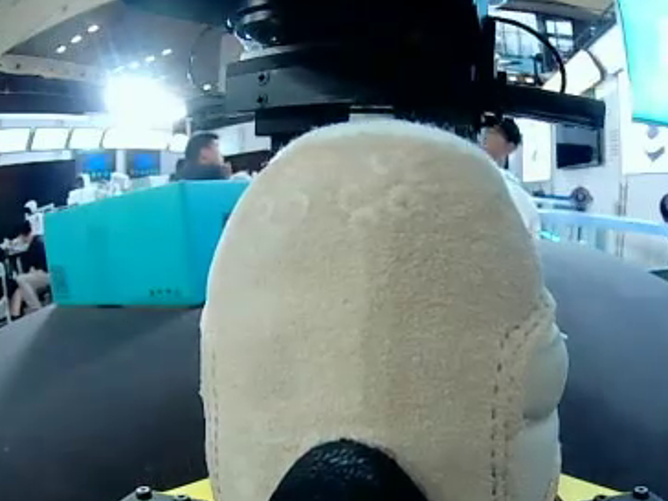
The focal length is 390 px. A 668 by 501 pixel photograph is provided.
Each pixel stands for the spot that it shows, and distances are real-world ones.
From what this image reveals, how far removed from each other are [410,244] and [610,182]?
17.562ft

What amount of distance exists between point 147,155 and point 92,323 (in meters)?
6.621

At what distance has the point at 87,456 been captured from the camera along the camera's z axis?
0.154 metres

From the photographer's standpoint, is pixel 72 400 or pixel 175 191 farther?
pixel 175 191

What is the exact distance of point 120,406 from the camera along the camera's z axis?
0.207 metres

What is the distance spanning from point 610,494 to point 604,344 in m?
0.243

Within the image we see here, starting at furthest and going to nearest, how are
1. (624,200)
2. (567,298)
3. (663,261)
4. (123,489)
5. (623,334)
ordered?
(624,200) → (663,261) → (567,298) → (623,334) → (123,489)

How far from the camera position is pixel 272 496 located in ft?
0.171

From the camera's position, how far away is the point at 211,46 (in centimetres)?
604.8

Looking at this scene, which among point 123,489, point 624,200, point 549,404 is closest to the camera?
point 549,404

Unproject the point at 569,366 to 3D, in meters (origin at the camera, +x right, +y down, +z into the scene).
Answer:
(0.158, 0.073, 0.218)

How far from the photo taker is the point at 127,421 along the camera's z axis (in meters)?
0.190

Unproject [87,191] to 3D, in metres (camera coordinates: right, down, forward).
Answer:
(-3.681, -1.040, 4.914)

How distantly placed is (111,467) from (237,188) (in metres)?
0.404

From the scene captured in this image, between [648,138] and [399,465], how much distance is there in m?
4.799

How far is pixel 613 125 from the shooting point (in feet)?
12.798

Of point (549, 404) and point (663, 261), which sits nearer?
point (549, 404)

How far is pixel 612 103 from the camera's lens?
153.32 inches

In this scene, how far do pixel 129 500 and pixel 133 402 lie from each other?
174 millimetres

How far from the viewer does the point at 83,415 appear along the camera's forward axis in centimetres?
19.3

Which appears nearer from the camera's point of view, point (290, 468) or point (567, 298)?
point (290, 468)

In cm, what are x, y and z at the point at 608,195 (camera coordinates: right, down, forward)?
(345.7, -88.5, 409.5)

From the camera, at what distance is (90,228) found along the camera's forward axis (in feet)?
1.443
